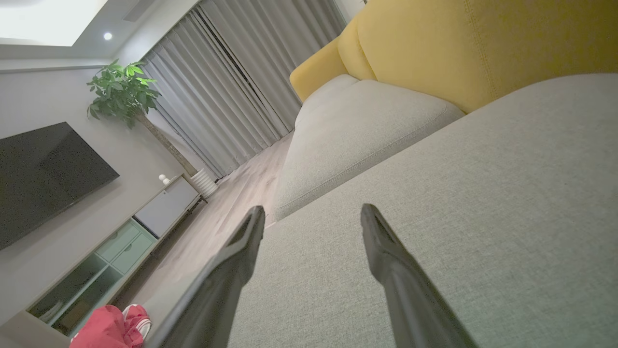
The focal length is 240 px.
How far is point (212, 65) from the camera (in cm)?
334.0
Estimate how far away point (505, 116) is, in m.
0.327
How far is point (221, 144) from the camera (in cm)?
386.0
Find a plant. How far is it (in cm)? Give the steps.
Location: (120, 89)
Endpoints: (94, 117), (143, 75)
Apparent size = √((143 - 94)² + (117 - 75)²) = 65 px
Real size ≈ 76.9 cm
Distance = focal length × real size / apparent size = 240 × 76.9 / 65 = 283.9 cm
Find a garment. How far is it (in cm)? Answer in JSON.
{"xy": [113, 328], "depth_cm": 38.2}
